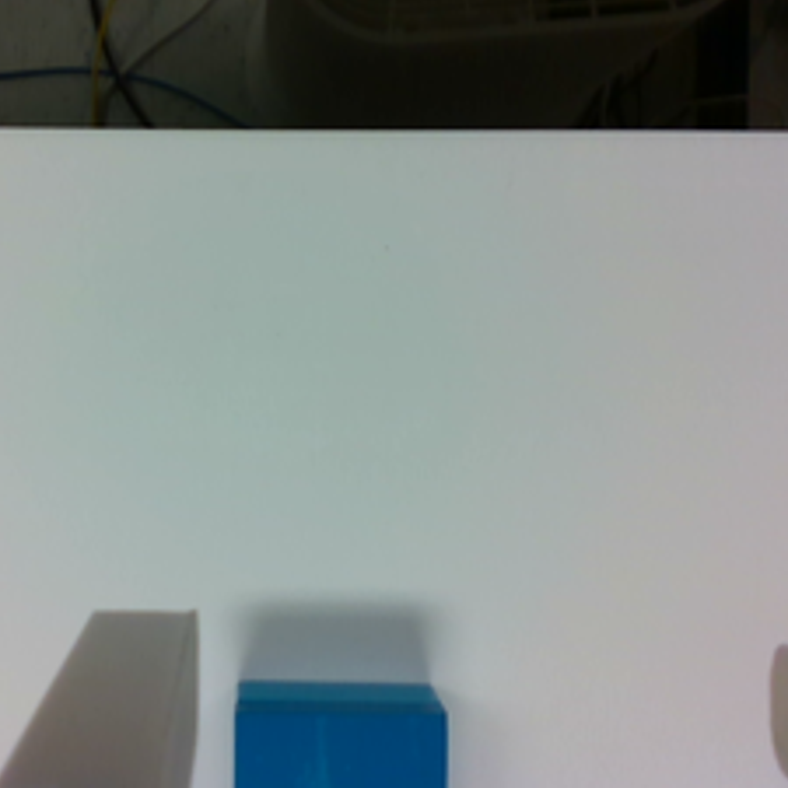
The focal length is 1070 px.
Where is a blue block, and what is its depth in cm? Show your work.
Location: (306, 733)
Endpoints: (236, 735), (446, 735)
Size in the image = 446 - 236 = 210 px
Physical size ~ 6.7 cm
Distance = focal length * physical size / size in the image = 1070 * 6.7 / 210 = 34.1 cm
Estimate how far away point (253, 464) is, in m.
0.37
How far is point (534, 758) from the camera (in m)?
0.37
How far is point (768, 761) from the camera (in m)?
0.37
